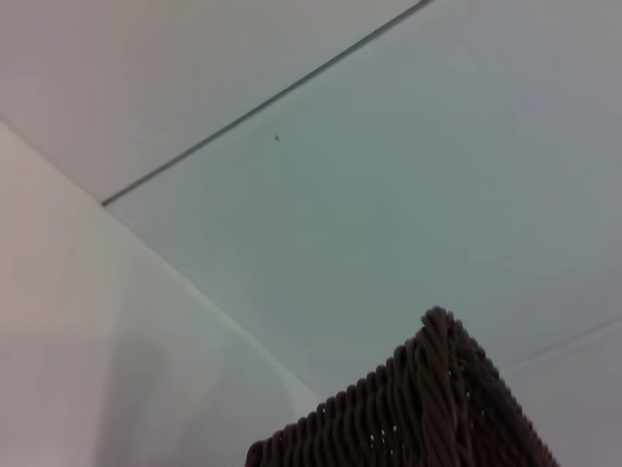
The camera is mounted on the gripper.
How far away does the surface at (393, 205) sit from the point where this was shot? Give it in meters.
Approximately 0.434m.
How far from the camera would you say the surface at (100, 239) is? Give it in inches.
15.8in, roughly.
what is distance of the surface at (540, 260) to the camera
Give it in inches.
Somewhere near 19.2in.
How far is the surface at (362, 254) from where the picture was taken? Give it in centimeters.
The surface at (362, 254) sits about 46.8cm away.
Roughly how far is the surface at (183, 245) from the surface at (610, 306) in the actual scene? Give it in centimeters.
Estimated: 38.3cm.
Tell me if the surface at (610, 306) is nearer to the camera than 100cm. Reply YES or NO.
YES
